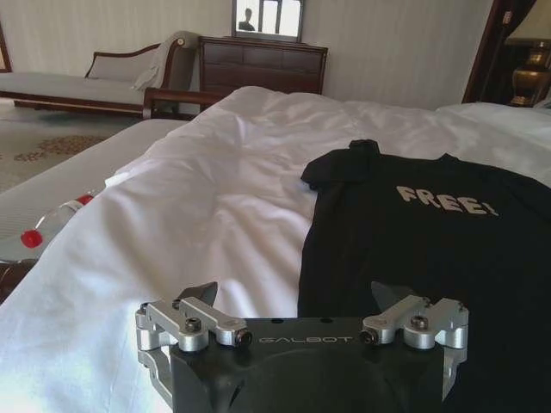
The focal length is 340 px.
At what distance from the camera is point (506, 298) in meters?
0.36

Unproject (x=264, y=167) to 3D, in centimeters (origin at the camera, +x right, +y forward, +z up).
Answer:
(-2.2, 66.3, 8.7)

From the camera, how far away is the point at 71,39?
336.3cm

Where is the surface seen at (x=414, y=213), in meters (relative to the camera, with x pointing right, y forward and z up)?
(0.213, 0.520, -0.003)

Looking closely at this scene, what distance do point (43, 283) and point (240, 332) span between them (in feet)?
0.72

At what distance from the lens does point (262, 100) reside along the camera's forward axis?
55.58 inches

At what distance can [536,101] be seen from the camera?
2361 millimetres

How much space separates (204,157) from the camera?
56.6 centimetres

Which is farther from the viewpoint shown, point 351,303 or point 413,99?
point 413,99

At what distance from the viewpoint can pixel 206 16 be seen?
3.27 m

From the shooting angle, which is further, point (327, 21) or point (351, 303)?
point (327, 21)

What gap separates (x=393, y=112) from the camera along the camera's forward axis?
1.39m

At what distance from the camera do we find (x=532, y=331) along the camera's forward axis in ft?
1.06

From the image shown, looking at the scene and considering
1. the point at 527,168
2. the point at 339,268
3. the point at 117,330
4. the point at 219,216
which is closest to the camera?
the point at 117,330

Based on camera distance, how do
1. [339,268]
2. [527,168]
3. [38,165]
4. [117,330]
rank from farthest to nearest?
[38,165] → [527,168] → [339,268] → [117,330]

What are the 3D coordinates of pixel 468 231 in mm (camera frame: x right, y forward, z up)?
(281, 492, -29)

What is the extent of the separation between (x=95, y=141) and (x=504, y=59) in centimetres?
380.1

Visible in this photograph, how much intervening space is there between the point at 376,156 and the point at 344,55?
3.15 meters

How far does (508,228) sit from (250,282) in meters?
0.43

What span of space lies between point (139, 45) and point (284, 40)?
1.47 metres

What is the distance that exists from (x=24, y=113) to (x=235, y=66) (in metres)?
2.19

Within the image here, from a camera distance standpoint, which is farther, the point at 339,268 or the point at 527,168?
the point at 527,168

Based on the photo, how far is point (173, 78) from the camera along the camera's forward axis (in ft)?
9.63
